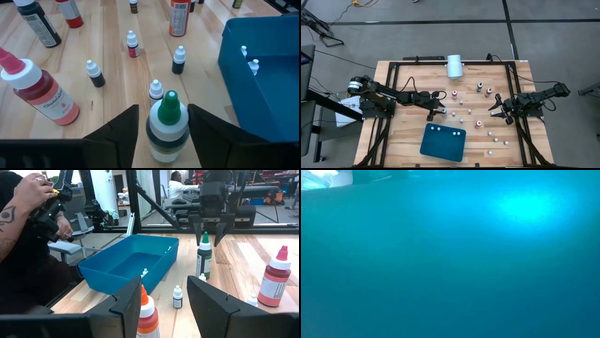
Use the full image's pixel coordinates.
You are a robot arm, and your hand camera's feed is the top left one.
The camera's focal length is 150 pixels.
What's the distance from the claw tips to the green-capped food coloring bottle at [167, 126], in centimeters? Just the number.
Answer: 1.4
